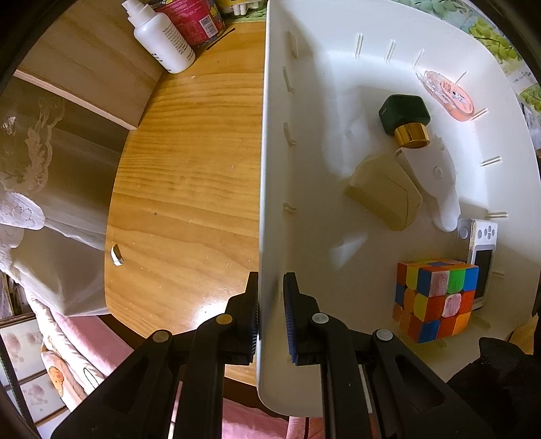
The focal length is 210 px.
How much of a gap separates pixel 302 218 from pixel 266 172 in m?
0.087

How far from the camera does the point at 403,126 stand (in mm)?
141

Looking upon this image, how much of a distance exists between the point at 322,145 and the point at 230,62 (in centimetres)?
19.6

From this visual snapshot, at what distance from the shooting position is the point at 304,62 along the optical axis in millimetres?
185

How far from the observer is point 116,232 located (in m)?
0.256

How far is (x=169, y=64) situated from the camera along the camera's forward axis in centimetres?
20.0

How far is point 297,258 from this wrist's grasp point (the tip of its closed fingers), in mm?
60

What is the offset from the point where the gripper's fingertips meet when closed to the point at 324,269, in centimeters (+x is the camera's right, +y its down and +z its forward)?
(4.9, 0.5, 5.2)

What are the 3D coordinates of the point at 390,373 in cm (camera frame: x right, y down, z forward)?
(3.9, 4.9, 4.7)

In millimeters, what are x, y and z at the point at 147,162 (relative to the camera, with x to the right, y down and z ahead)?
(-173, -88, 245)

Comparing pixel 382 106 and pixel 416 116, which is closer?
pixel 416 116

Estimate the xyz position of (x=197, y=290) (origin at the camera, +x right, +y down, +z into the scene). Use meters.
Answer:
(-0.088, 0.078, 0.232)

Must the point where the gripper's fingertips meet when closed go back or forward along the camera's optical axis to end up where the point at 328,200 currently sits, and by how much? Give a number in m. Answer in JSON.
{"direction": "forward", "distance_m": 0.051}

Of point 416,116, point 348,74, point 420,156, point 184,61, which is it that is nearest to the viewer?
point 416,116

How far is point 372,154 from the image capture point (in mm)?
172

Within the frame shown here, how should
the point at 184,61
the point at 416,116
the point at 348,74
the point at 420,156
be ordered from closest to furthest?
1. the point at 416,116
2. the point at 420,156
3. the point at 348,74
4. the point at 184,61

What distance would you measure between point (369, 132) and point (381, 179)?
59mm

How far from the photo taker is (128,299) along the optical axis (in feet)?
0.833

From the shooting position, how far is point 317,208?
18.5 centimetres

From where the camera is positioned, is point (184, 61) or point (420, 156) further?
point (184, 61)

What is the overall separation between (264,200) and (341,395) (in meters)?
0.092

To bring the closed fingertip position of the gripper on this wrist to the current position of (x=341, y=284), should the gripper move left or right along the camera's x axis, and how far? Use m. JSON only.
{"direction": "right", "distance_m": 0.065}

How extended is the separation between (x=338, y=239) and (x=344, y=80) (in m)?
0.175

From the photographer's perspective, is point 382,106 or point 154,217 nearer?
point 382,106

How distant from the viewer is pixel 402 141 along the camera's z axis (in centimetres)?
14.8

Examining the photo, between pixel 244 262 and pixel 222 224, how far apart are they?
49mm

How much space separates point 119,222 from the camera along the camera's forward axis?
0.255 metres
